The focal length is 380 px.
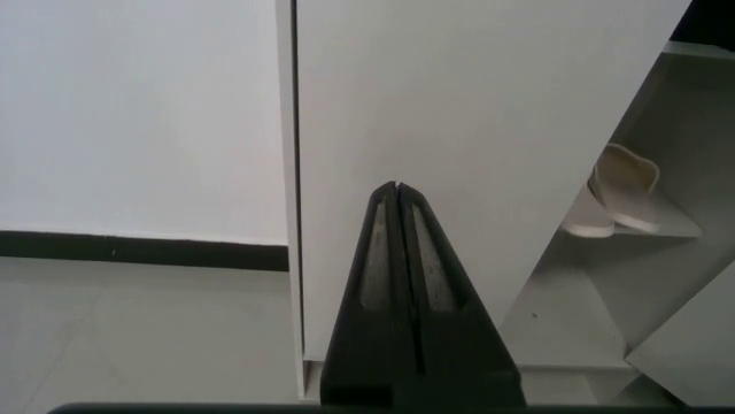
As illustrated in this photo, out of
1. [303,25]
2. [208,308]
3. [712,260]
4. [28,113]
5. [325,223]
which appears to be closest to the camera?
[303,25]

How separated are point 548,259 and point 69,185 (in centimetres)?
81.9

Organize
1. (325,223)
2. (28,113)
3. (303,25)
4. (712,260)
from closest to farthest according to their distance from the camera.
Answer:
(303,25) → (325,223) → (712,260) → (28,113)

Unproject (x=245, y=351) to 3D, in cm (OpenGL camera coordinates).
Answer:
(-19.9, -23.2, -62.0)

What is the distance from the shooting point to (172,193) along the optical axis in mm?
623

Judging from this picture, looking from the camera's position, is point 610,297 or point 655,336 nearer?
point 655,336

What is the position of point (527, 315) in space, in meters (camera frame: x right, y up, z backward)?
(0.250, -0.160, -0.573)

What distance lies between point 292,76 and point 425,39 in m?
0.082

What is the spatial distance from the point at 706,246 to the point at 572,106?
33.2 centimetres

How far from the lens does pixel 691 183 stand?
457 millimetres

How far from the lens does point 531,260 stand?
1.176 ft

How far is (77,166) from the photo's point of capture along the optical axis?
0.591 metres

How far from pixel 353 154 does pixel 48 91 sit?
512 millimetres

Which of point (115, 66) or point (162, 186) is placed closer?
point (115, 66)

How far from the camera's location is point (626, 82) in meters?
0.244

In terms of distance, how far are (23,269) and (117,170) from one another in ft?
1.015

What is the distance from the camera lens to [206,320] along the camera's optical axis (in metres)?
0.651

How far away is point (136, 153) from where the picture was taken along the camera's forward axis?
0.577 meters

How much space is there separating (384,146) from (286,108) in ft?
0.234

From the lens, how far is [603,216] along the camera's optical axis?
16.32 inches

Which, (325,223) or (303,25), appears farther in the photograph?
(325,223)

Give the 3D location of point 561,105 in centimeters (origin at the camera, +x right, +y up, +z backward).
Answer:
(13.3, 7.2, -25.3)

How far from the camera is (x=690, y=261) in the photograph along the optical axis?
45.0 centimetres
